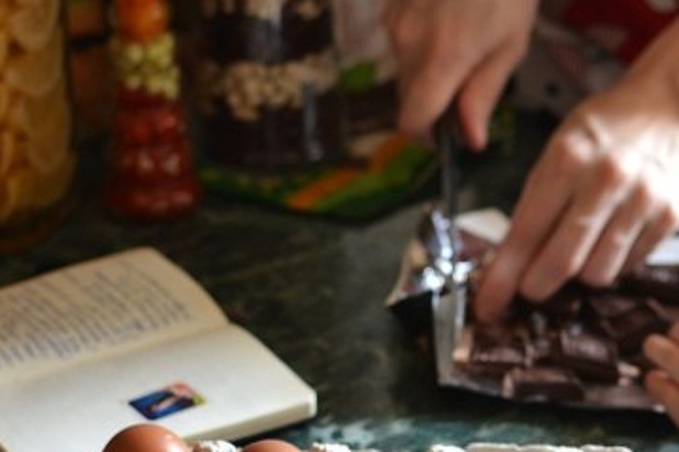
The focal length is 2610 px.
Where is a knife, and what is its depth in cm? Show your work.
Pixel: (446, 200)
Edge pixels: (446, 285), (447, 112)
Size in pixels = √((447 − 446)² + (285 − 112)²) = 173 px
Physical size ≈ 8.4 cm
Depth = focal length × physical size ÷ size in pixels = 2610 × 8.4 ÷ 173 = 126.7 cm
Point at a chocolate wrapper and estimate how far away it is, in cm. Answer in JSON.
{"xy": [576, 332], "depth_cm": 118.8}
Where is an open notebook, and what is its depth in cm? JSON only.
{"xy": [106, 366], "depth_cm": 117.5}
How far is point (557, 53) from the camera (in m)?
1.413
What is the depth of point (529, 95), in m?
1.444
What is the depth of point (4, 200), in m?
1.260
